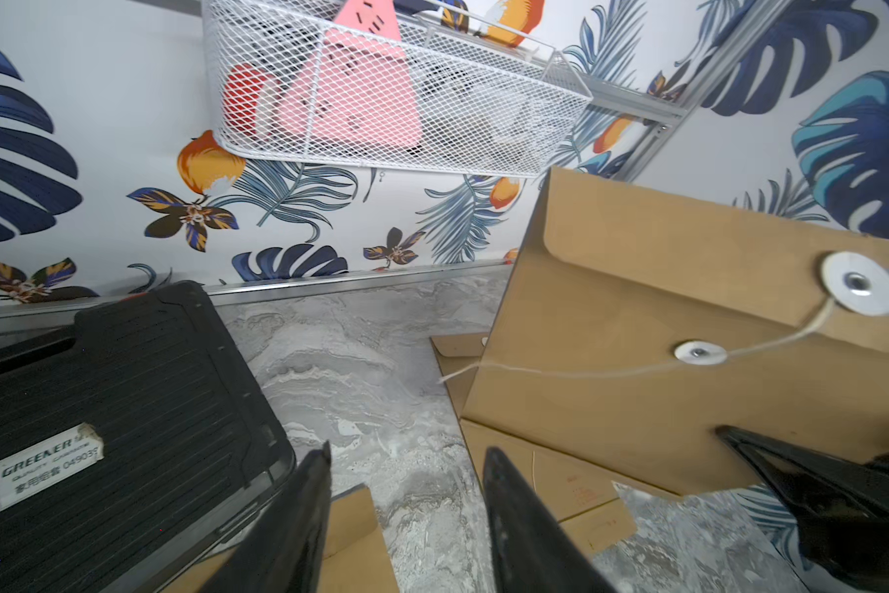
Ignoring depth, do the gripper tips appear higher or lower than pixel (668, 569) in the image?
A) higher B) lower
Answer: A) higher
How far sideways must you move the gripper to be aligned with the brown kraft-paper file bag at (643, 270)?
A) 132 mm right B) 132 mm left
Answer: A) 132 mm right
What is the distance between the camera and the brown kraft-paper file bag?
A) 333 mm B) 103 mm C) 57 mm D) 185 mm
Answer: D) 185 mm
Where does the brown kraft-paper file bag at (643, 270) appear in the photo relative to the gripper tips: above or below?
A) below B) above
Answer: B) above
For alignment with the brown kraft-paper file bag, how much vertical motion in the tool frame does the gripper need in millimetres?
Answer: 9 mm up
